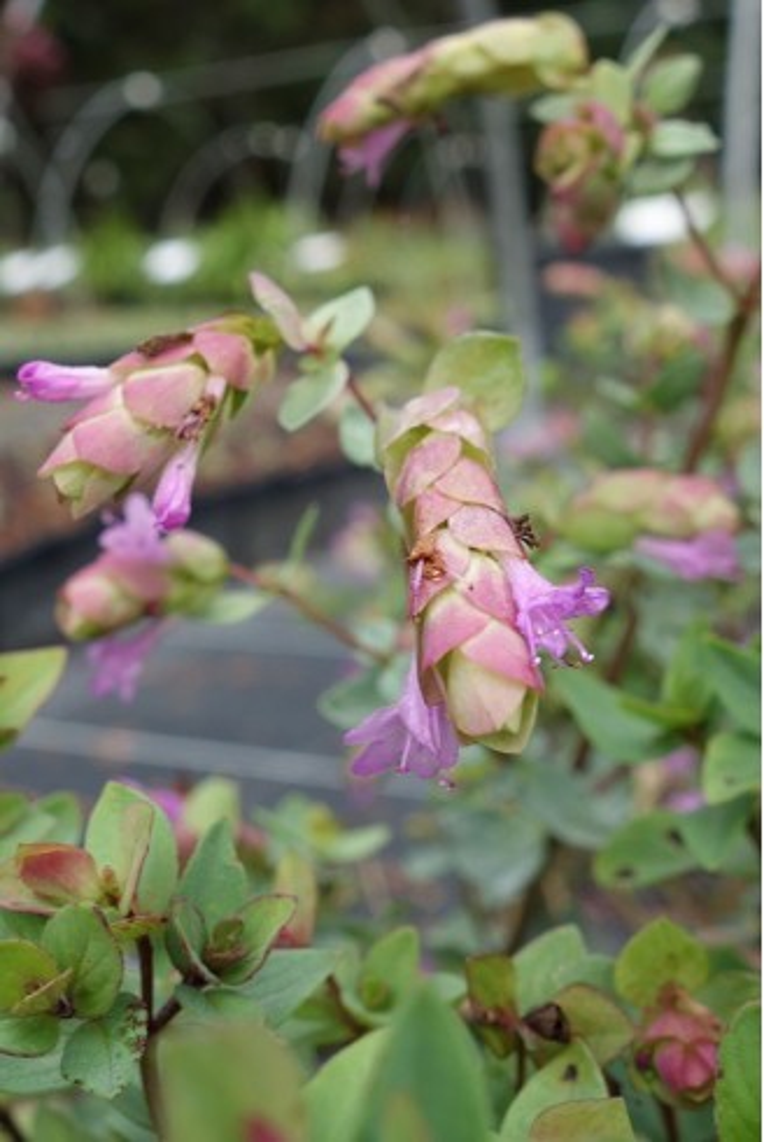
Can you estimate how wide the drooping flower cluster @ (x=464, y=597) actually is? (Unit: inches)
It's about 0.9 inches across.
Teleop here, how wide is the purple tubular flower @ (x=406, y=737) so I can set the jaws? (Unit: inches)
Around 0.5 inches across.
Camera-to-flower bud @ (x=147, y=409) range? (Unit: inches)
It's about 11.8 inches away.
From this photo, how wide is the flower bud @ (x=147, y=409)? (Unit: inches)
Just about 0.9 inches.
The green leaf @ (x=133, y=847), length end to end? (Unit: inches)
About 0.7 inches.
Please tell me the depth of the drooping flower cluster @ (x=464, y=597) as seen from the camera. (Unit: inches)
The depth is 10.3 inches.
